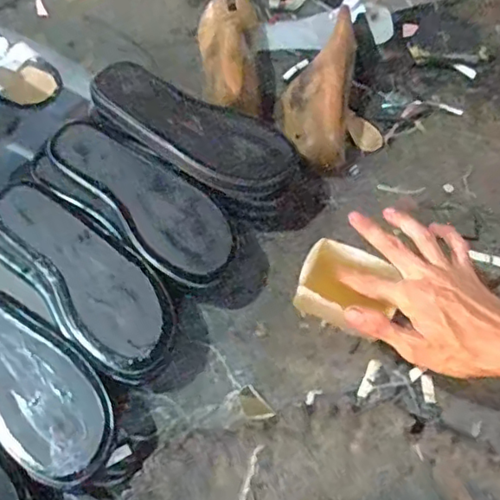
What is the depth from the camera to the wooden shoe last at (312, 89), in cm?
72.1
